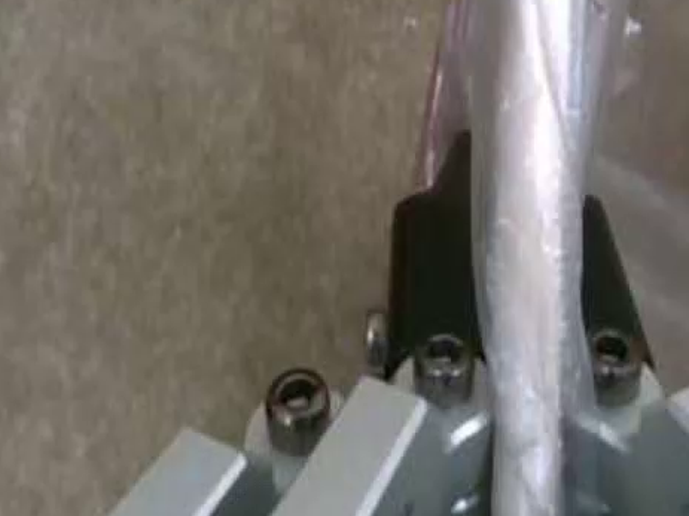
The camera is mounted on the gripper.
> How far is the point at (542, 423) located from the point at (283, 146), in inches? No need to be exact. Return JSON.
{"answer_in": 12}
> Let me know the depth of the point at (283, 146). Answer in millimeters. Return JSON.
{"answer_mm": 380}
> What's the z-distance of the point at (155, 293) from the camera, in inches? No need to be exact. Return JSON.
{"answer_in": 14}
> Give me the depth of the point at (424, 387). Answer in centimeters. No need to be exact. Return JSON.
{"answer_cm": 10}
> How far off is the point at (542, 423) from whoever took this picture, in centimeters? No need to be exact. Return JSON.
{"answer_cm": 10}
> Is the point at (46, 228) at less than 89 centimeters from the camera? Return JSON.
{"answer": true}
